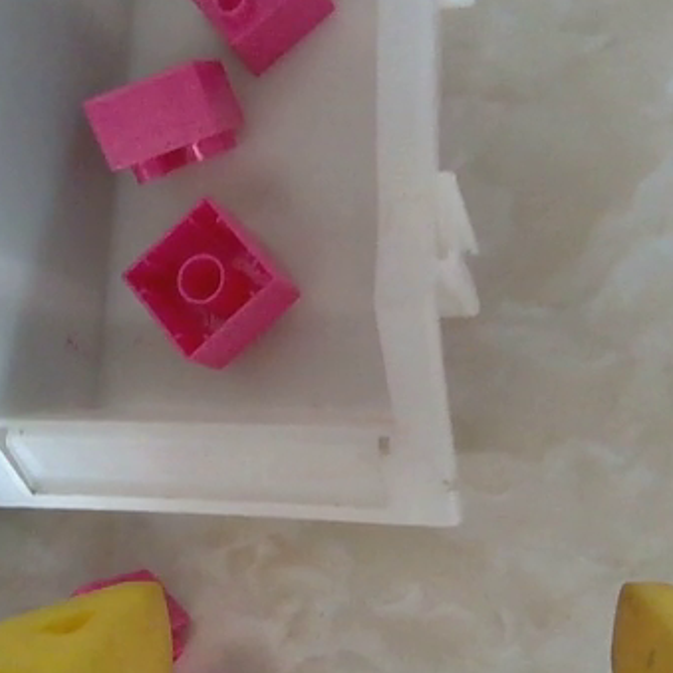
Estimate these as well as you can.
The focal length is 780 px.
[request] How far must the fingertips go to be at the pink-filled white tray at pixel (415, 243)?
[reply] 0.065 metres, roughly.
